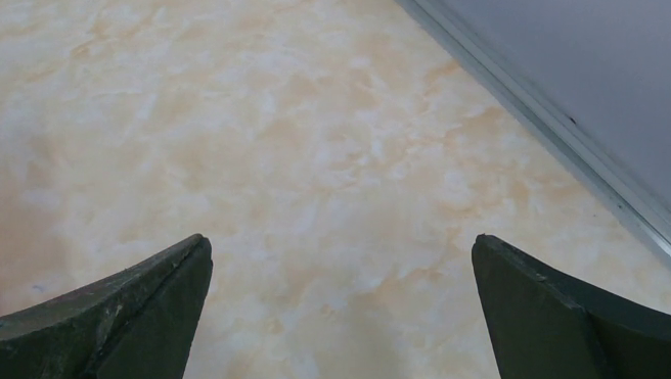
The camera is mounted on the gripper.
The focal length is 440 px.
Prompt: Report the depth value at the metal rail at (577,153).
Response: 11.7 in

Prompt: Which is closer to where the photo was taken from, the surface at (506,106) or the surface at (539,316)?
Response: The surface at (539,316)

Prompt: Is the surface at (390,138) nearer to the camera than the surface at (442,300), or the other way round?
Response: The surface at (442,300)

